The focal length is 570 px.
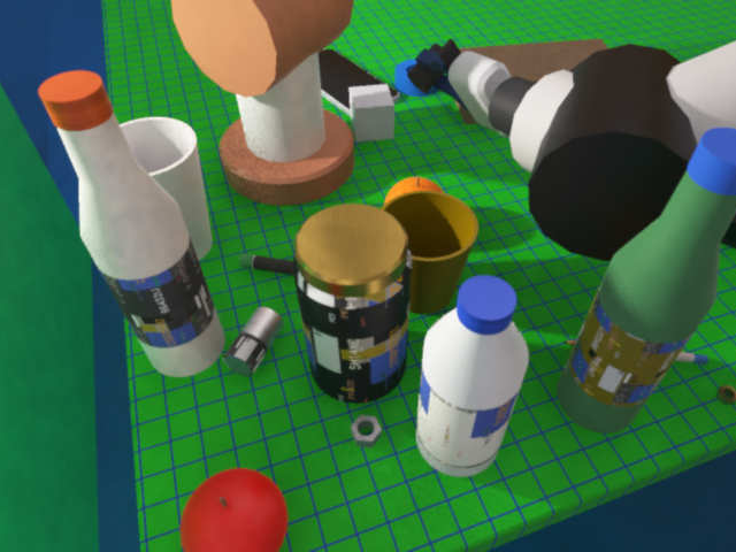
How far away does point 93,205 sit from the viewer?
334mm

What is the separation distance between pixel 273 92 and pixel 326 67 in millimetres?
258

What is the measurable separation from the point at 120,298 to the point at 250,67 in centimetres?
21.7

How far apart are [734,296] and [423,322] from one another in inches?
10.96

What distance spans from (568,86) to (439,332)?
0.222 m

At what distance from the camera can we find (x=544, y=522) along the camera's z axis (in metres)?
0.384

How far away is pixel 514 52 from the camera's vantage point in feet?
2.237

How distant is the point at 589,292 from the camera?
498mm

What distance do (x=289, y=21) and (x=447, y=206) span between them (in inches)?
7.59

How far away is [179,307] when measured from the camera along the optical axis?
0.397 m

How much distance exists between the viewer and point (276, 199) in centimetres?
57.1

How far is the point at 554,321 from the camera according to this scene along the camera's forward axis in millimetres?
478

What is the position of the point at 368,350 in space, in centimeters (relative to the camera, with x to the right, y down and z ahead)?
(0.1, 4.9, 37.5)

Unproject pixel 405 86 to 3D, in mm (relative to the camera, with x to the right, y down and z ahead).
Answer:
(47, -236, 709)

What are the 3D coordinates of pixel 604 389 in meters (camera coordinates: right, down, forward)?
(0.157, 0.075, 0.372)

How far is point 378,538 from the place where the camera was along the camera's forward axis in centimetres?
36.7

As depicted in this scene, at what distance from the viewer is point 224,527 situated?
1.052 ft

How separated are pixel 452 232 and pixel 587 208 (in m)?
0.125
